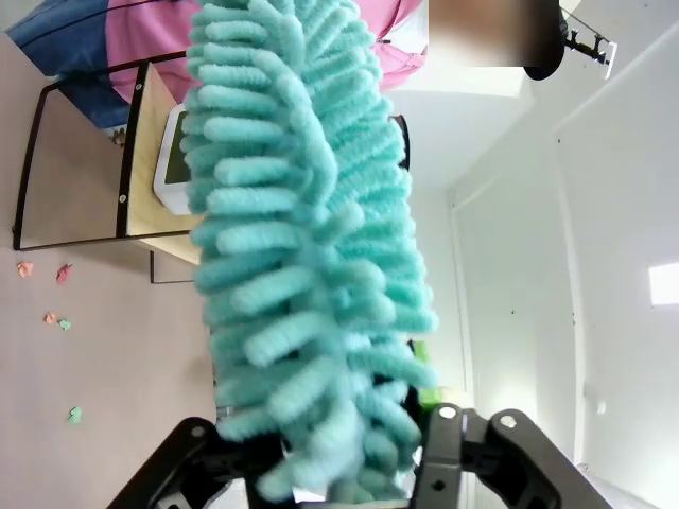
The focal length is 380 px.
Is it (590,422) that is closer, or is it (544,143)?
(590,422)

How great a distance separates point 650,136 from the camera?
1290 mm

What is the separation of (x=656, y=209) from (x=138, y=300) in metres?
1.939

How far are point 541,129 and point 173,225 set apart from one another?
2.577 meters

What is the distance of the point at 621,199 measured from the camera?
61.03 inches

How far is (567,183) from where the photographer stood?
1.999m

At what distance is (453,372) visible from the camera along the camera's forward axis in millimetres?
3377

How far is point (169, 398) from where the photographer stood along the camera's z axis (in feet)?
2.338

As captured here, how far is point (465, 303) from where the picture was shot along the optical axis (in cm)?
356.8

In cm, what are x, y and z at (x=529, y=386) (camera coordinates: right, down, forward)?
(126.4, 78.1, 237.1)

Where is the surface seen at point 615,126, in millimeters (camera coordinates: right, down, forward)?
(1372, -751, 1518)

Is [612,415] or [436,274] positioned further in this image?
[436,274]

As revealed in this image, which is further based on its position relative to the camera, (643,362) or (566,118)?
(566,118)

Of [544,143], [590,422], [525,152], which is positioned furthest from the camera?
[525,152]

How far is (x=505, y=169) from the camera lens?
293.3 centimetres

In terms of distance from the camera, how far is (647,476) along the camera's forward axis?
4.052ft

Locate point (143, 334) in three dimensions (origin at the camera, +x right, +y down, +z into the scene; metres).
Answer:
(-0.375, 0.112, 0.633)

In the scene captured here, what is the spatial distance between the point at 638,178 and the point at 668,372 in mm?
914

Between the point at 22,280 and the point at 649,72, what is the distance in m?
2.190

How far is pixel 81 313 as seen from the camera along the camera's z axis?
429mm

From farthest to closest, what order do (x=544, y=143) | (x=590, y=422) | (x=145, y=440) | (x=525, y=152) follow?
1. (x=525, y=152)
2. (x=544, y=143)
3. (x=590, y=422)
4. (x=145, y=440)

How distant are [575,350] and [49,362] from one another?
233.2cm

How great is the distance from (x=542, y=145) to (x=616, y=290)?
3.770 ft
